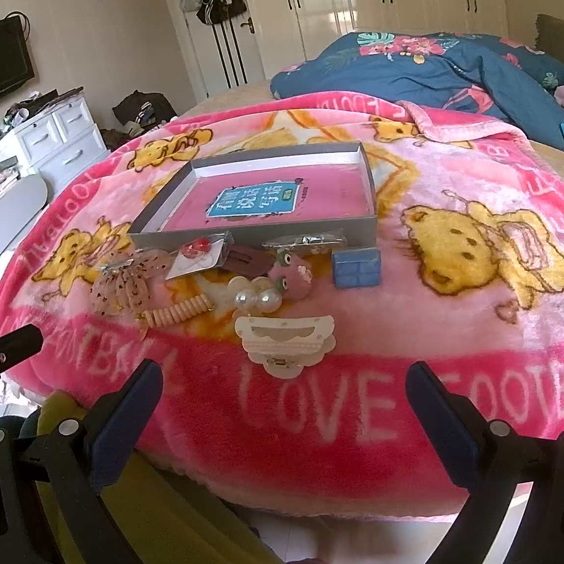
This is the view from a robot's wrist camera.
1. Suppose I mirror this picture across its horizontal axis. Would the spotted sheer bow then appear on the right or left?
left
2. Which direction word would guide someone correctly about where the pearl clip is relative to the spotted sheer bow, right or left?
right
